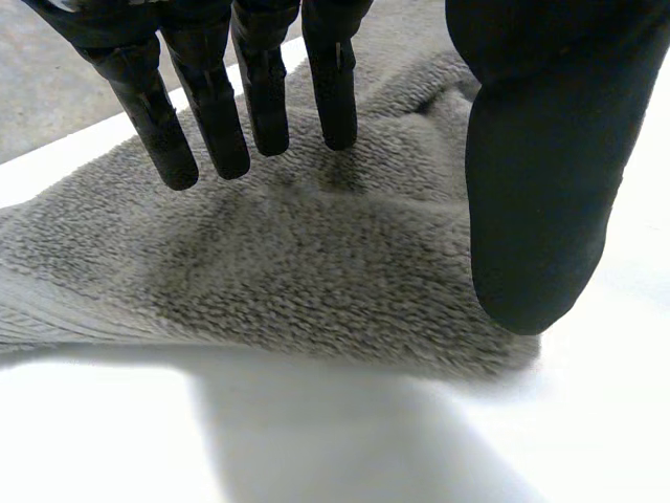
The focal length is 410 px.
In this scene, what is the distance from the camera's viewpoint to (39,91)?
1.965 feet

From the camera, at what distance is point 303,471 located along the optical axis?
120 millimetres

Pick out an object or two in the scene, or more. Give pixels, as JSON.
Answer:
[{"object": "towel", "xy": [314, 274]}]

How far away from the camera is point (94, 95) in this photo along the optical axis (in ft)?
2.095

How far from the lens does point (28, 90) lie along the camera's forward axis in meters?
0.592

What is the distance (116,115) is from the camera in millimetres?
658
